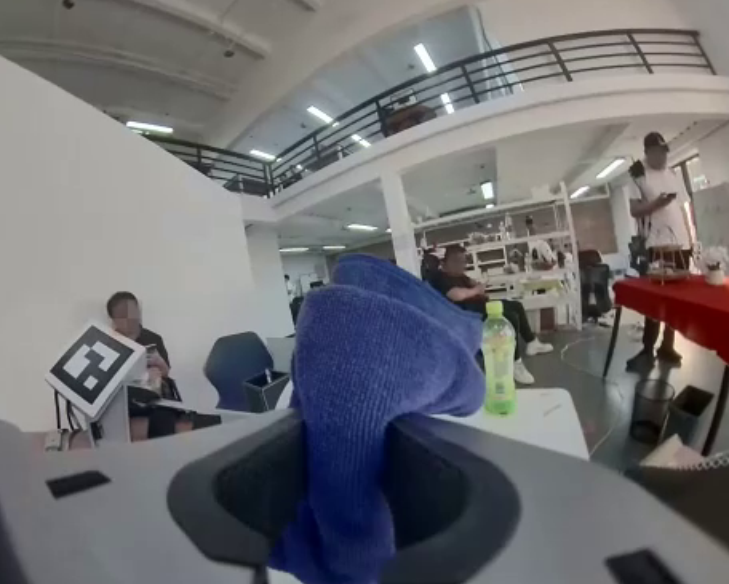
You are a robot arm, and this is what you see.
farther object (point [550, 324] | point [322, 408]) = point [550, 324]
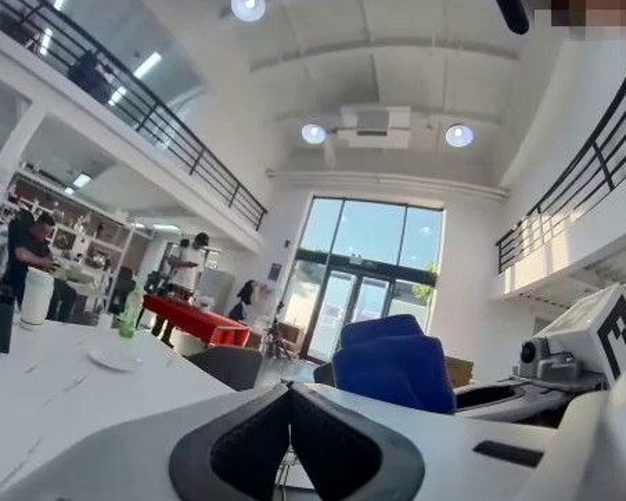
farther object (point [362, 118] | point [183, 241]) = point [362, 118]
